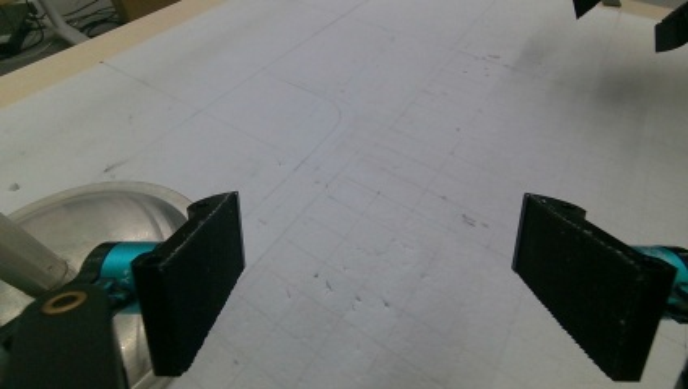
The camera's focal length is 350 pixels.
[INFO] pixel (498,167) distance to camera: 9.4 inches
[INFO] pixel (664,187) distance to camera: 9.1 inches
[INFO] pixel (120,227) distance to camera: 7.9 inches
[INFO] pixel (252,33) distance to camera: 13.9 inches
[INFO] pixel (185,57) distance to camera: 12.7 inches
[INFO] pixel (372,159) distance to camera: 9.5 inches
